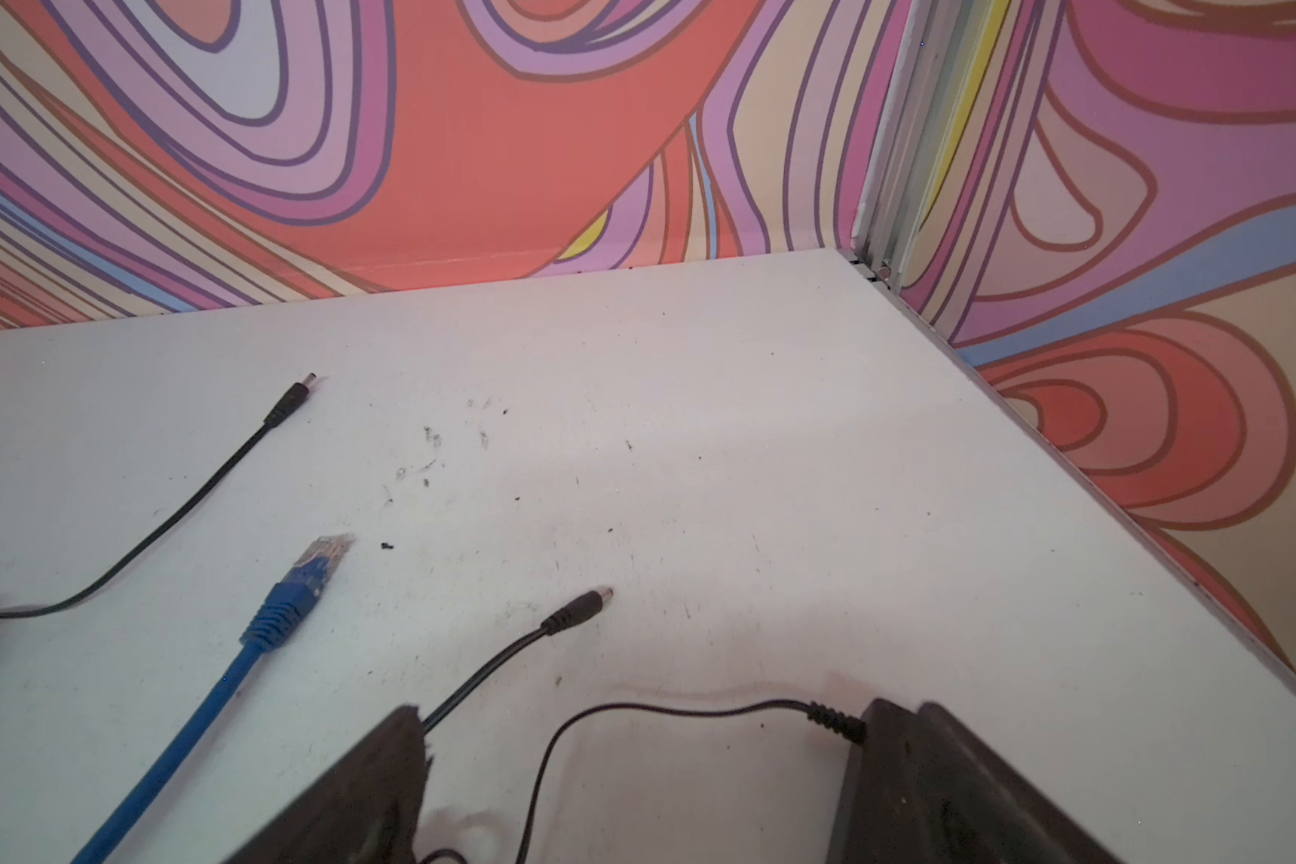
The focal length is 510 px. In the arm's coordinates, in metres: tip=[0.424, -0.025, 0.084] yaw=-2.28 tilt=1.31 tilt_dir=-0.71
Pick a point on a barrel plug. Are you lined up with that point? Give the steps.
Barrel plug: pixel (583, 605)
Going straight down, the gripper lands at: (654, 842)
Gap right in the picture ≈ -0.026 m
Gap up in the picture ≈ 0.064 m
Picture right, in the arm's axes = (cos(yaw), sin(yaw)) = (cos(-2.28), sin(-2.28)) = (-0.651, -0.759)
Picture up, in the arm's axes = (-sin(yaw), cos(yaw)) = (0.759, -0.651)
Move = gap right × picture right + gap up × picture up = -0.026 × (-0.651, -0.759) + 0.064 × (0.759, -0.651) = (0.066, -0.022) m
Goal = tip + move = (0.424, -0.025) + (0.066, -0.022) = (0.490, -0.047) m
Length of the move = √(0.066² + (-0.022)²) = 0.070 m
Lined up (within 0.02 m)? 0.070 ≥ 0.02, so no
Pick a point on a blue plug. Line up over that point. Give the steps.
Blue plug: pixel (317, 571)
Going straight down, the gripper lands at: (654, 842)
Gap right in the picture ≈ -0.131 m
Gap up in the picture ≈ 0.081 m
Picture right, in the arm's axes = (cos(yaw), sin(yaw)) = (cos(-2.28), sin(-2.28)) = (-0.651, -0.759)
Picture up, in the arm's axes = (-sin(yaw), cos(yaw)) = (0.759, -0.651)
Move = gap right × picture right + gap up × picture up = -0.131 × (-0.651, -0.759) + 0.081 × (0.759, -0.651) = (0.147, 0.047) m
Goal = tip + move = (0.424, -0.025) + (0.147, 0.047) = (0.571, 0.022) m
Length of the move = √(0.147² + 0.047²) = 0.154 m
Lined up before the move (within 0.02 m)? 0.154 ≥ 0.02, so no
